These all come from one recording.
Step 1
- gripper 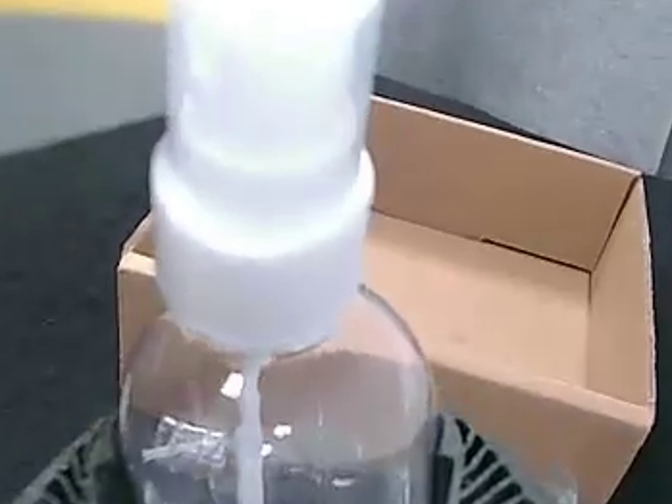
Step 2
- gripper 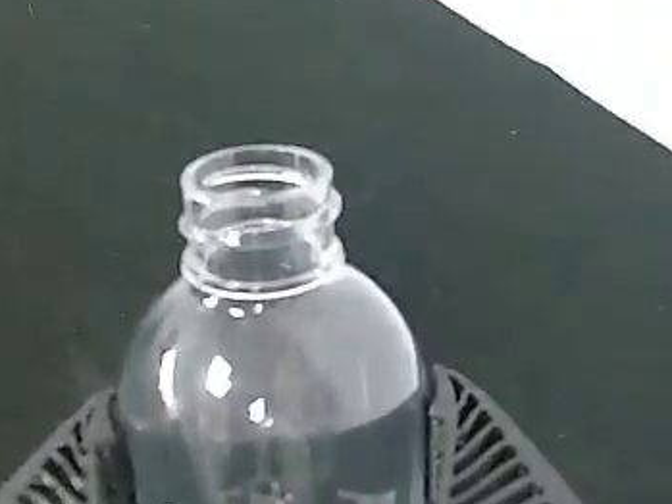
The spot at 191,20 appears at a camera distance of 390 mm.
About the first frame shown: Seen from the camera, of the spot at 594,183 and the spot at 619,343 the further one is the spot at 594,183.
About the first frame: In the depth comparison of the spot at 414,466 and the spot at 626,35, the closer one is the spot at 414,466.
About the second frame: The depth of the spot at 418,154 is 350 mm.
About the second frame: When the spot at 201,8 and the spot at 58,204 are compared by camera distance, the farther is the spot at 201,8.
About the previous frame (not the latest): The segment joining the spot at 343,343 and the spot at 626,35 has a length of 538 mm.
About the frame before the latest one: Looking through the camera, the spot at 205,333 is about 105 mm away.
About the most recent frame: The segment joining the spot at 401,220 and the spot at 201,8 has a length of 145 mm.
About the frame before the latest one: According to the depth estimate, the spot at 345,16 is 82 mm from the camera.
